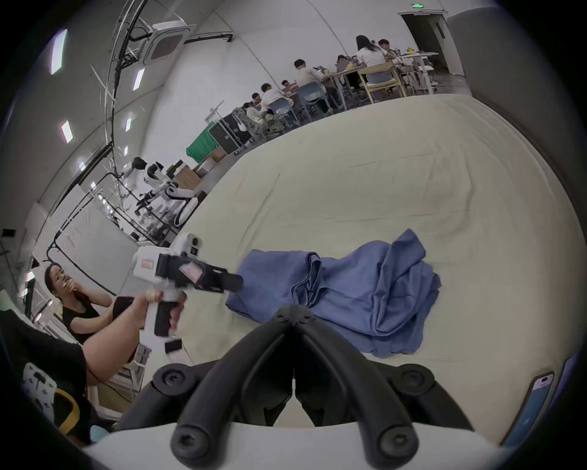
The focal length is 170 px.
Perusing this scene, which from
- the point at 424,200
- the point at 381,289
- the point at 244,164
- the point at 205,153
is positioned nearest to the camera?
the point at 381,289

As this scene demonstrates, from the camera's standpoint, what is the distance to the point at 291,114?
3.156 m

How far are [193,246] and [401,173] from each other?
0.502 meters

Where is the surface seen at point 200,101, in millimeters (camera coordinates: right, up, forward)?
(-4150, 5988, 5505)

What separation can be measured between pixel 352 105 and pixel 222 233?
3.634 metres

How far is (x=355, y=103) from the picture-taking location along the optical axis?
276.1 centimetres

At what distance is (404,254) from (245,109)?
4.169 meters

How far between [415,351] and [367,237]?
0.730 ft

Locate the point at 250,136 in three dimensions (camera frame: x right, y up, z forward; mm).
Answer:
(-1438, 3302, 5140)

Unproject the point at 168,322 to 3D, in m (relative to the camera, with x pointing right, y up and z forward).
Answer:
(-0.228, -0.159, 0.239)

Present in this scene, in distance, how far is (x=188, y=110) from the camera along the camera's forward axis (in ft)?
19.558

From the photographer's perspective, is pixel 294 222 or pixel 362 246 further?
pixel 294 222

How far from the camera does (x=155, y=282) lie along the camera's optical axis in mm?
217

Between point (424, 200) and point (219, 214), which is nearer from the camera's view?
point (424, 200)

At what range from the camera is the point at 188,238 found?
0.896ft

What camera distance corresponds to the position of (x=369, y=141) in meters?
0.543

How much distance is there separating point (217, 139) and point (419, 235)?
19.992 ft

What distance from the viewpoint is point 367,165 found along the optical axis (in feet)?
1.518

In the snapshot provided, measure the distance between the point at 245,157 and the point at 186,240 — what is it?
1432 millimetres

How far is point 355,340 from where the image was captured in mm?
219

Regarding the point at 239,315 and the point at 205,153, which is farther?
the point at 205,153

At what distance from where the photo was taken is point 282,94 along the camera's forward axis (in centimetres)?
266.1

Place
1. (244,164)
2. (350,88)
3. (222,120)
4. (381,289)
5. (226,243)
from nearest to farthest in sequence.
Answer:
(381,289)
(226,243)
(244,164)
(350,88)
(222,120)
